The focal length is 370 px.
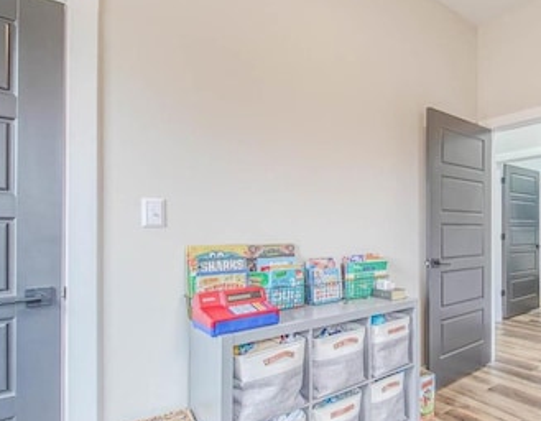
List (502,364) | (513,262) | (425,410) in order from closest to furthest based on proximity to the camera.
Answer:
(425,410) → (502,364) → (513,262)

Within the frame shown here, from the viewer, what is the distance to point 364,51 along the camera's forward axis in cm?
237

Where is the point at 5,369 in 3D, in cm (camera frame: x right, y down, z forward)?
(-88, 56, 147)

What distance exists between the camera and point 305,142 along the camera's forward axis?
211cm

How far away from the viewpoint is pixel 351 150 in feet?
7.45

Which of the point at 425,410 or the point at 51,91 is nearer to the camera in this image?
the point at 51,91

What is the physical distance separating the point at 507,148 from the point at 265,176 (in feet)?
12.7

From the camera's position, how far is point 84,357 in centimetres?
155

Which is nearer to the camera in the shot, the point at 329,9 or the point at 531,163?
the point at 329,9

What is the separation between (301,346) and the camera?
1573 millimetres

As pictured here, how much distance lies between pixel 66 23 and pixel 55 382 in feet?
4.35

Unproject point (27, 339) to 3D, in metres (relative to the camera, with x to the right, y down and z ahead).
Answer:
(-0.82, 0.47, 1.50)

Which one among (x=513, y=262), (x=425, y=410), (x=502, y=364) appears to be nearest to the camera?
(x=425, y=410)

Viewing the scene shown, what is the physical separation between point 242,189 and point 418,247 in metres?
1.42

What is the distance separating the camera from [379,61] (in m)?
2.43

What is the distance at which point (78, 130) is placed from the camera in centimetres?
158

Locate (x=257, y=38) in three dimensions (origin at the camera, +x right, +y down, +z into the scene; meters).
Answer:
(-0.02, -0.86, 2.00)

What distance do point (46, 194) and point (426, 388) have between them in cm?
210

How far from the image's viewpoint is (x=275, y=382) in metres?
1.48

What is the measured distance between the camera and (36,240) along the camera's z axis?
1.52m

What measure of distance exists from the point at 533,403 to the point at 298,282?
70.8 inches

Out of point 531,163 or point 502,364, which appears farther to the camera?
point 531,163

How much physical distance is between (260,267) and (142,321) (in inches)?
21.5
